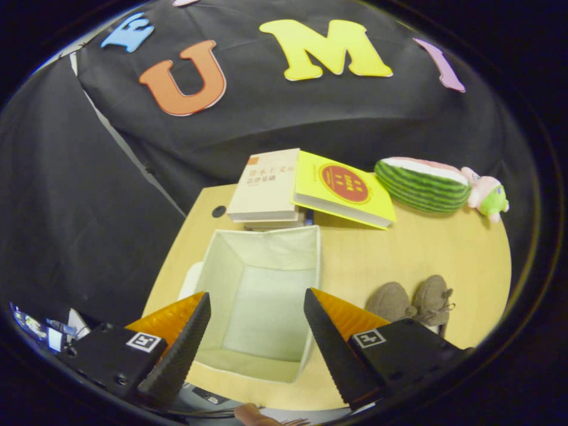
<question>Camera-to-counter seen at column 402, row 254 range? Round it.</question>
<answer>38 centimeters.</answer>
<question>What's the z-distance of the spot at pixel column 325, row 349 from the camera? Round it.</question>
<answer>8 centimeters.</answer>
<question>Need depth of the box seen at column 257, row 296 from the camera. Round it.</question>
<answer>39 centimeters.</answer>
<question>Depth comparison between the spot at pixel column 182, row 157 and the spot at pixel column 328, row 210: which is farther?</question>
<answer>The spot at pixel column 182, row 157, I'd say.</answer>
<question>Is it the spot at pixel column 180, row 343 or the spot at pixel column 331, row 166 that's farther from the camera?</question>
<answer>It's the spot at pixel column 331, row 166.</answer>
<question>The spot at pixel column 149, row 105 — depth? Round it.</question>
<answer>48 centimeters from the camera.</answer>
